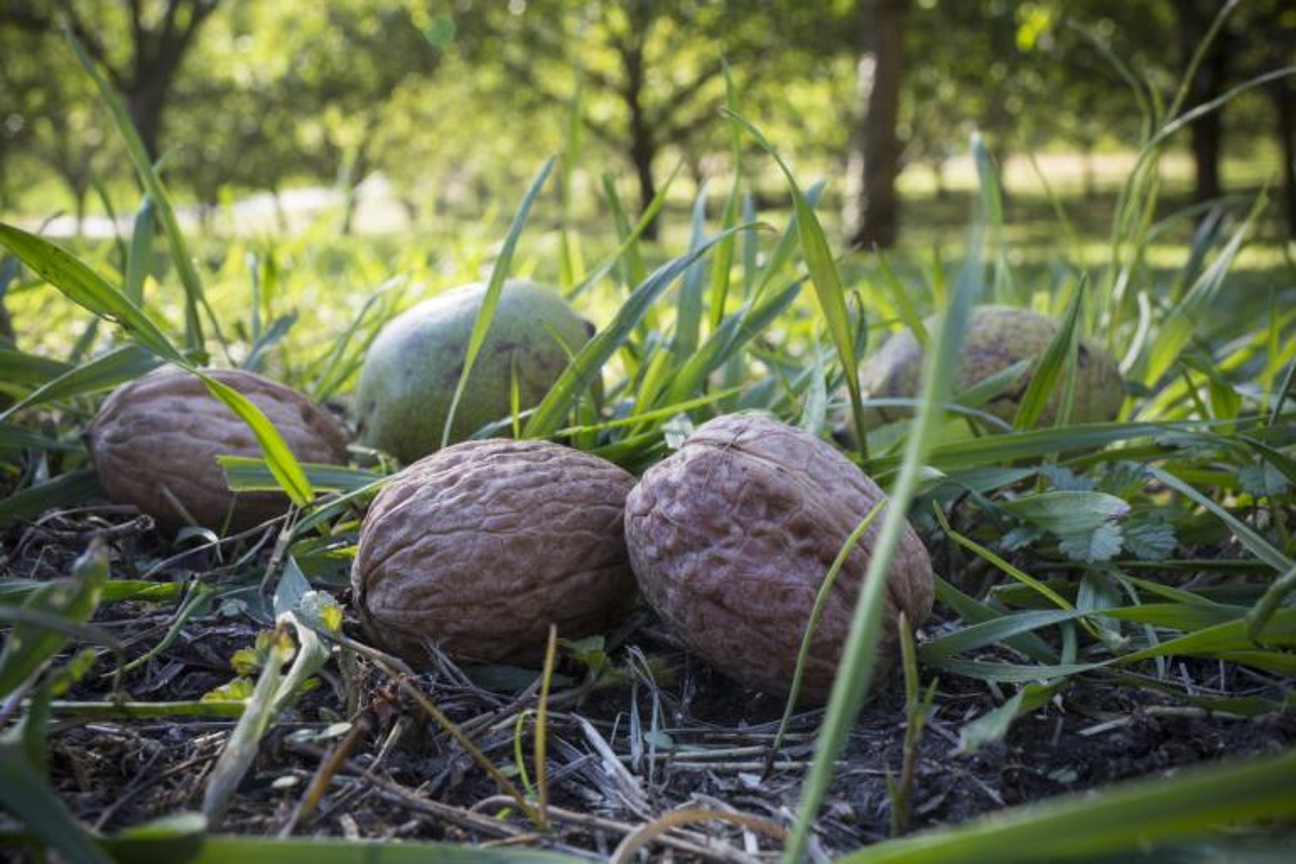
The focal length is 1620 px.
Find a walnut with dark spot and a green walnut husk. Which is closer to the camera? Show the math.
Walnut with dark spot: pixel (765, 550), depth ~ 24.1 cm
Green walnut husk: pixel (439, 363), depth ~ 32.3 cm
Depths: 24.1 < 32.3
Answer: walnut with dark spot
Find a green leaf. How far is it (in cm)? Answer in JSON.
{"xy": [820, 279], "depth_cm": 26.1}
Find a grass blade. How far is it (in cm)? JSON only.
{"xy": [885, 552], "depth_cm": 17.3}
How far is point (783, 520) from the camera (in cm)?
24.2
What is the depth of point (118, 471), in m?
0.292
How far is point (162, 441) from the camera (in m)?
0.292
